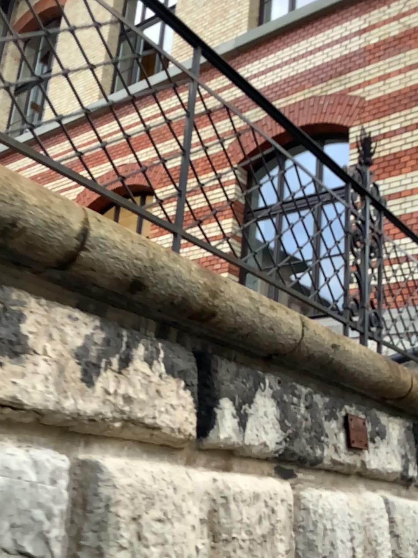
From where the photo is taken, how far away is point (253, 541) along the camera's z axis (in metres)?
2.22

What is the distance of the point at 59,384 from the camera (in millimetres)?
1754

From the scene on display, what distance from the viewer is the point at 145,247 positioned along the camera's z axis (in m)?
1.97

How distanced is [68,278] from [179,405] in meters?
0.56

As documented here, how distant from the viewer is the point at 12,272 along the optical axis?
5.89ft

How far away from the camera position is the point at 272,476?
97.0 inches

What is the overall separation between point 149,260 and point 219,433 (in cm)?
71

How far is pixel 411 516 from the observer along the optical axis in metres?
3.30

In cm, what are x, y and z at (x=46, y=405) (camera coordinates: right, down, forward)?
(-42, 33, 170)

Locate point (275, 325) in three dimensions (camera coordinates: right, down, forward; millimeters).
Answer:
(250, 173, 2438)

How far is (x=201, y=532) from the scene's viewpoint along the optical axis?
2021 millimetres

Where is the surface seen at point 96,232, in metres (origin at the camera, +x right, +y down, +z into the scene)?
(-0.31, -0.13, 1.80)

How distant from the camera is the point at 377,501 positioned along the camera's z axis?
3.02m

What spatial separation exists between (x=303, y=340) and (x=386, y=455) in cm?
110

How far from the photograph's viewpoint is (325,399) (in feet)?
9.50

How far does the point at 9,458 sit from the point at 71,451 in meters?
0.24
